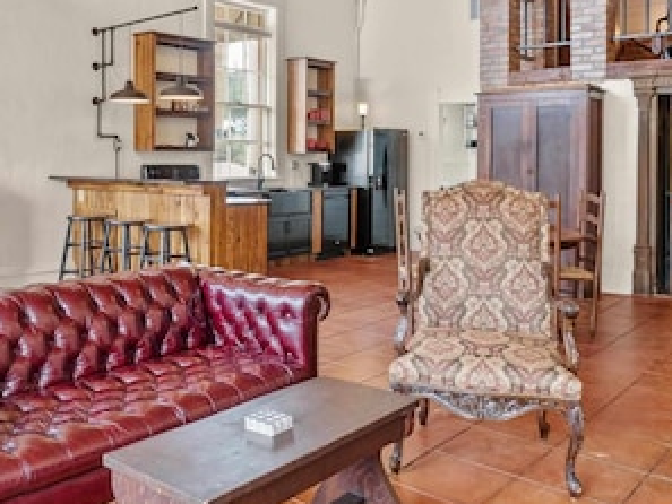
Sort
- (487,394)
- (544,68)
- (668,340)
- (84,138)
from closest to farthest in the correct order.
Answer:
1. (487,394)
2. (668,340)
3. (84,138)
4. (544,68)

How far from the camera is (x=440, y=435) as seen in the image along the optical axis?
371 cm

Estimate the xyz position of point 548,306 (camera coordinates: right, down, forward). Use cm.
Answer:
(104, 25, 372)

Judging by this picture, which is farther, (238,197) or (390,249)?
(390,249)

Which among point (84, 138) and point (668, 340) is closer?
point (668, 340)

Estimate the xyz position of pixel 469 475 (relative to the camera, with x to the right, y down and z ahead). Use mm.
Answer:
(560, 948, 3280)

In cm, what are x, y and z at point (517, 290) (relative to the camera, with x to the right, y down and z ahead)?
(91, 18, 379)

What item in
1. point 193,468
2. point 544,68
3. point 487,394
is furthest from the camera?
point 544,68

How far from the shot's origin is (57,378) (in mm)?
2997

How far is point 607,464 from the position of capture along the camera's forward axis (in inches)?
136

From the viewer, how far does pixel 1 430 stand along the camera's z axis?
2.46m

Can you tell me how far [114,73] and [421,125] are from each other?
432 centimetres

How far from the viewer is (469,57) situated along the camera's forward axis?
911cm

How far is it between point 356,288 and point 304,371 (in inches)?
158

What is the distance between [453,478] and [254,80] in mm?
6648

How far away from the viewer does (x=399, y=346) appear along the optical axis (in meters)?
3.49

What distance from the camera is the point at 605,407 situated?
419cm

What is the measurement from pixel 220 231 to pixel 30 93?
2.39m

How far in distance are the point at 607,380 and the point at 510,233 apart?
144 centimetres

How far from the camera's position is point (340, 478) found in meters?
2.60

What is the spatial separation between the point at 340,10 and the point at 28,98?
5.01m

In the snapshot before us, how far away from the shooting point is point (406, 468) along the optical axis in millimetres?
3315

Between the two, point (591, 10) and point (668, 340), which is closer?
point (668, 340)
